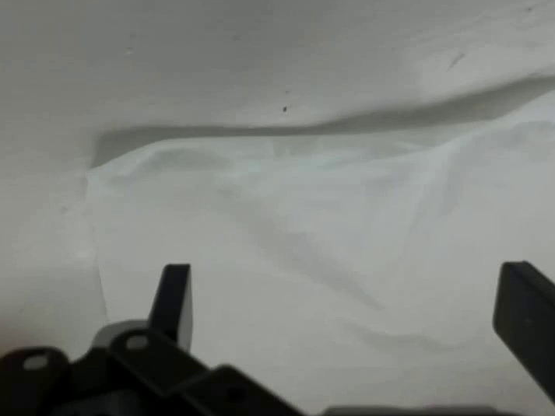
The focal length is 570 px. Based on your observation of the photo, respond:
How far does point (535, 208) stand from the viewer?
23.3 cm

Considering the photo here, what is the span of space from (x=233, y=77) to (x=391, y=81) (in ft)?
0.186

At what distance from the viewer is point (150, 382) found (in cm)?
10.1

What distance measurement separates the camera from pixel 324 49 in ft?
0.659

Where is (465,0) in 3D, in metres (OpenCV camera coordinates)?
(0.063, -0.070, 0.198)

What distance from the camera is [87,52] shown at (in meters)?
0.195

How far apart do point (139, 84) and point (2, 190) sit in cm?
6.9

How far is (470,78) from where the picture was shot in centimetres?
20.9

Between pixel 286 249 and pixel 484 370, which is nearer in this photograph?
pixel 286 249

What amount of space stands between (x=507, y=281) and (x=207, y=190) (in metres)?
0.111

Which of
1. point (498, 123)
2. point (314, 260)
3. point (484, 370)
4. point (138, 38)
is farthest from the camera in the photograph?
point (484, 370)

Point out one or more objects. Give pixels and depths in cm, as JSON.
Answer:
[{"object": "white tissue", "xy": [353, 233], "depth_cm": 23.2}]

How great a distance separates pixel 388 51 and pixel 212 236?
96 millimetres

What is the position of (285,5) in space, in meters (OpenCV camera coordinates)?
(0.002, -0.069, 0.193)

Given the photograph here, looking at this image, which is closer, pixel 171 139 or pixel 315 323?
pixel 171 139

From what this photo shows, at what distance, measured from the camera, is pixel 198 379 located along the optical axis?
9.5 cm

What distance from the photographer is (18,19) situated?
7.44 inches

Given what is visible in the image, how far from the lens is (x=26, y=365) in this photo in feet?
0.335
